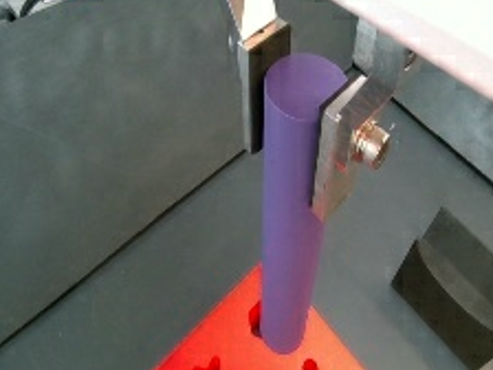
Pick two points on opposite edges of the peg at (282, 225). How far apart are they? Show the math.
Real size ≈ 16.2 cm
Endpoints: (264, 342), (310, 53)
Size in pixels = √((310 − 264)² + (342 − 53)²) = 293 px
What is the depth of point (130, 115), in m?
0.408
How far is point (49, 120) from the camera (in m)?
0.363
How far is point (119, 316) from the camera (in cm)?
38.4
